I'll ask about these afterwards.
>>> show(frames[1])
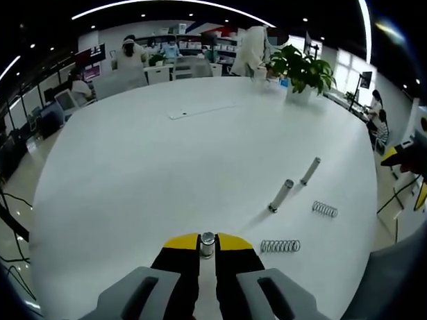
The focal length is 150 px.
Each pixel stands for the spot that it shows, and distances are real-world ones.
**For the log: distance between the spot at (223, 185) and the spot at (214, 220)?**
about 6.1 cm

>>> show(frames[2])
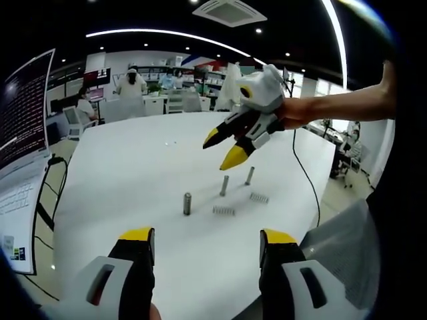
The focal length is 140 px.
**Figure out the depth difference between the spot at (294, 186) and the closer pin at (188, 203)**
about 15.1 cm

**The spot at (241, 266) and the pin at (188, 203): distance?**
about 16.2 cm

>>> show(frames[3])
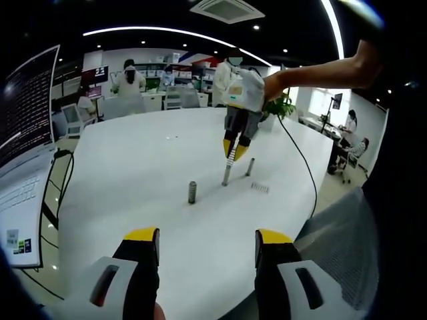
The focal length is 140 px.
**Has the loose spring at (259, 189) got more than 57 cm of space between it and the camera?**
no

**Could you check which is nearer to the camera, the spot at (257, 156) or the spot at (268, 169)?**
the spot at (268, 169)

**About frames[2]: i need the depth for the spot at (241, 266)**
about 20.1 cm

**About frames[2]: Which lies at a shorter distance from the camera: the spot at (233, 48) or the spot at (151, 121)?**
the spot at (151, 121)

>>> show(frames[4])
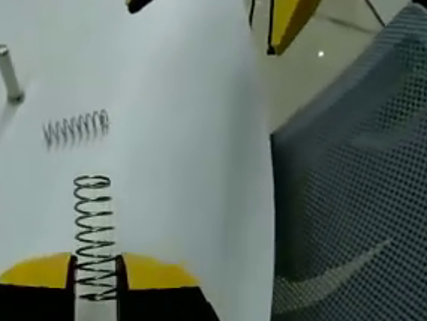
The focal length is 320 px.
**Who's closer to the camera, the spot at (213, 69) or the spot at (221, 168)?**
the spot at (221, 168)

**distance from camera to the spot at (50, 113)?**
about 23.7 cm

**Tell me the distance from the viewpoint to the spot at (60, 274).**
about 8.7 cm

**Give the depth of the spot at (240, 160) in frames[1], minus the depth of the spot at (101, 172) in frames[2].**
-8.7 cm

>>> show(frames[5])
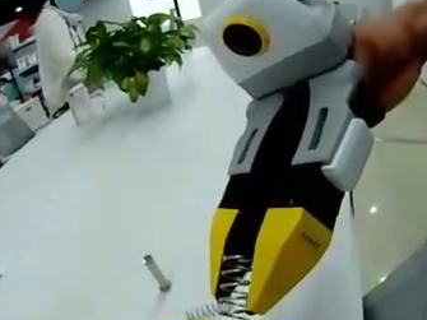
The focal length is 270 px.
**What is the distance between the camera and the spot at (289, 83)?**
about 15.5 cm

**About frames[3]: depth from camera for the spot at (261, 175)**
about 44.0 cm

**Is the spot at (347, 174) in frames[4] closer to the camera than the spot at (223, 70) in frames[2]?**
yes

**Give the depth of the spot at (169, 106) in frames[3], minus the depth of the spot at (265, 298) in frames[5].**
266.7 cm

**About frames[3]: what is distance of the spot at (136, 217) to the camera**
about 25.3 cm

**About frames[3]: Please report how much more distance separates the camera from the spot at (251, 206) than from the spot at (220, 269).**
about 13.4 cm

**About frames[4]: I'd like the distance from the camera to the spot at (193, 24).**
about 34.4 cm

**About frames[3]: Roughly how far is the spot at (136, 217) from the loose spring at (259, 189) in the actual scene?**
about 32.5 cm

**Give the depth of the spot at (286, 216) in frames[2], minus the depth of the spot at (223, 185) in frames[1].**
8.4 cm

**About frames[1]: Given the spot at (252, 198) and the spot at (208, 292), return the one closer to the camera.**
the spot at (208, 292)

